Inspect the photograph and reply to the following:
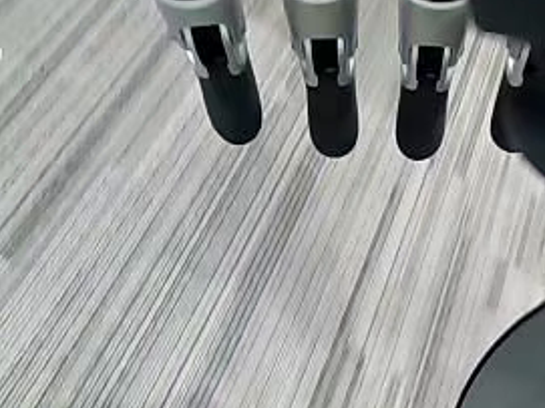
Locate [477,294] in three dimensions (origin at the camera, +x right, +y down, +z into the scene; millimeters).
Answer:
(292, 128, 863)

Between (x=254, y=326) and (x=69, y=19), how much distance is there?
38.0 cm

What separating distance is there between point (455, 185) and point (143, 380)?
53.1 cm

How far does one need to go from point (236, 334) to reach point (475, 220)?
43.5cm

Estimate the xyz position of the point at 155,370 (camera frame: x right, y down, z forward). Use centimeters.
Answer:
(-11.0, 16.3, 63.6)

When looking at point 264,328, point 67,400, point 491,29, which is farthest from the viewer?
point 264,328

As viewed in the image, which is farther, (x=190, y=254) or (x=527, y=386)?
(x=190, y=254)

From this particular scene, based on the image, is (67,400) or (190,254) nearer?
(67,400)

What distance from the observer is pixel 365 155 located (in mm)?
861

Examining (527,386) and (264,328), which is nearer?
(527,386)

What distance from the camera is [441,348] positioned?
0.796 meters

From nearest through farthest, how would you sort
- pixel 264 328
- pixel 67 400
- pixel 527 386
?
pixel 527 386
pixel 67 400
pixel 264 328

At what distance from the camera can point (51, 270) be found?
0.643 m

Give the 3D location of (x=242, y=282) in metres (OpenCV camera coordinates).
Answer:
(-0.032, 0.087, 0.710)

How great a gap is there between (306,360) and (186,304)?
5.71 inches

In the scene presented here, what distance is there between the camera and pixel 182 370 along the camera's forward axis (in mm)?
645

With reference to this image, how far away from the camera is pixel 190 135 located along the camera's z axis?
758mm

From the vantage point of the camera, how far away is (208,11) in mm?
144

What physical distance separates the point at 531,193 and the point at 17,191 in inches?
29.38

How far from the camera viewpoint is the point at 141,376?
2.063ft

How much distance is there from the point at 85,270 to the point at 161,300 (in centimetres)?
7.4

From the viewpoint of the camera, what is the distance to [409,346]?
77.3 cm

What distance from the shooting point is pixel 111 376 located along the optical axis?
0.621m
